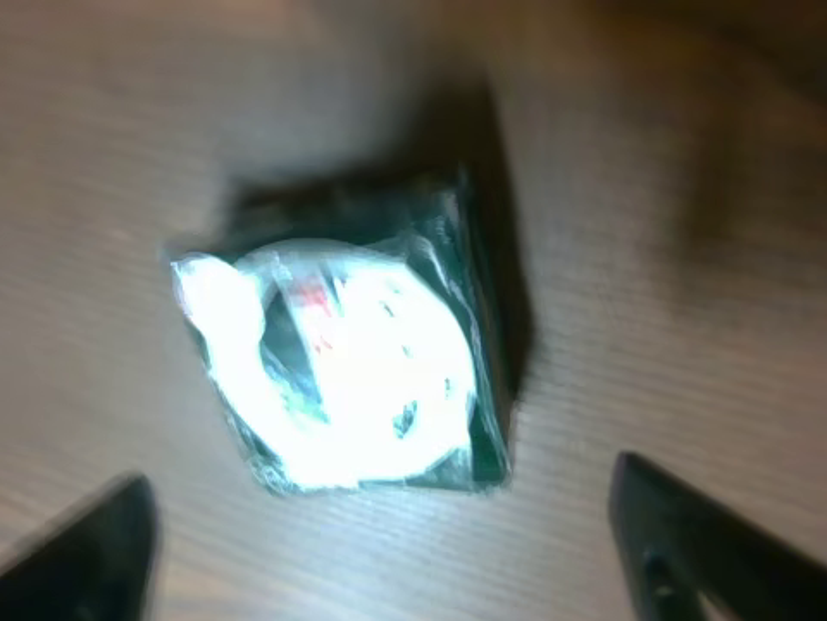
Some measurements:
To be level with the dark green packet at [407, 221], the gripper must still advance 1.7 centimetres.
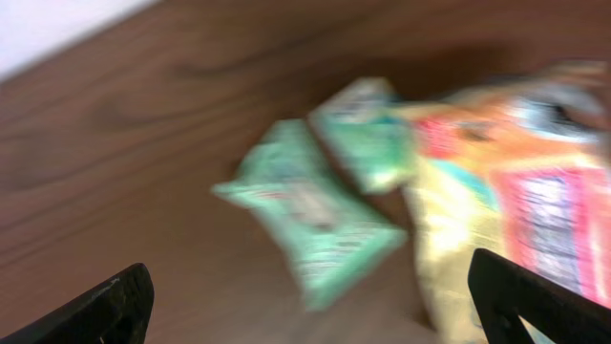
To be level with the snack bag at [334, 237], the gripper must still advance 11.1 centimetres.
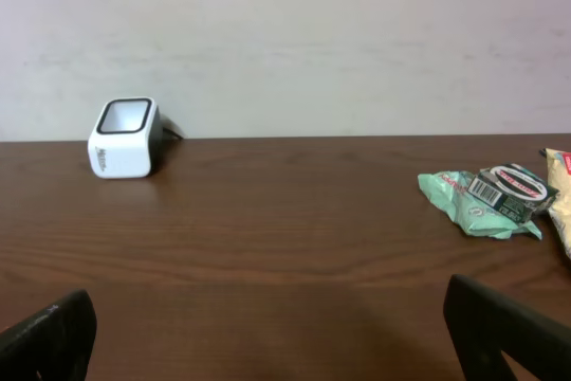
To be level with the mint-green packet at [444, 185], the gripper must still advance 29.6 centimetres.
